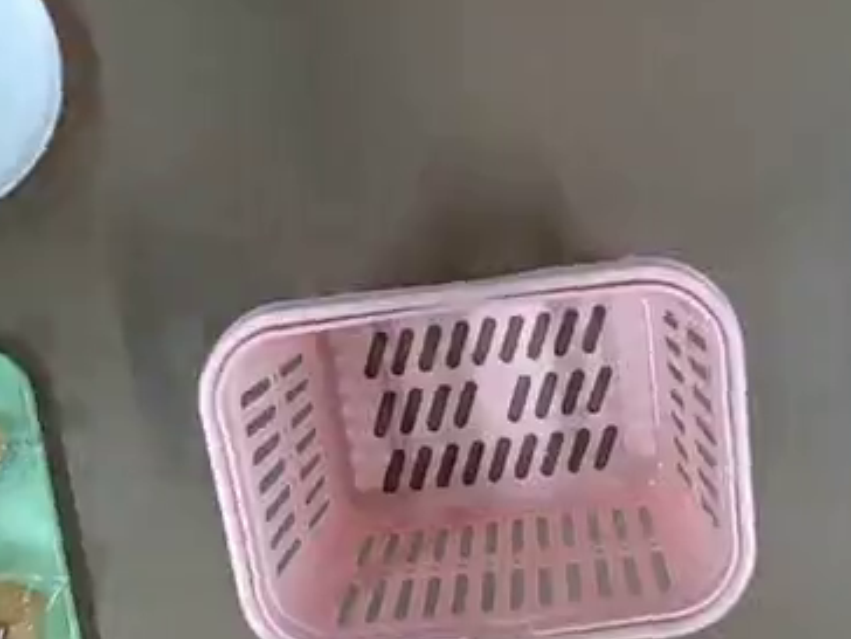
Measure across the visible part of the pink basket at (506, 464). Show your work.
Actual span ≈ 27.5 cm
Edges: (219, 493), (749, 439)
Apparent span = √((749 - 219)² + (493 - 439)²) = 533 px
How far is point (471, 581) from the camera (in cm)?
54.5
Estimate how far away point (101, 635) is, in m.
0.66
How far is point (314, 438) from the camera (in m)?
0.59
